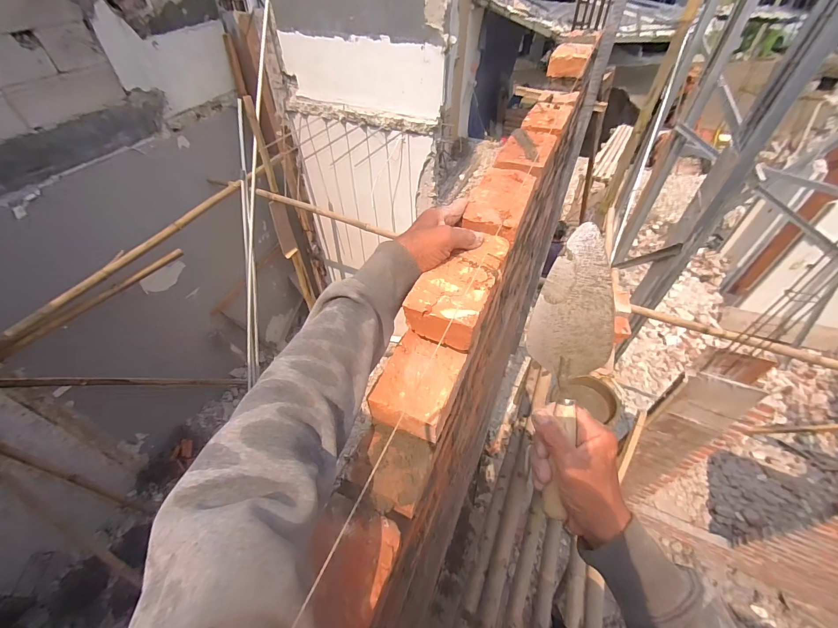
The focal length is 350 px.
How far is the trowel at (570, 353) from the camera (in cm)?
41.3
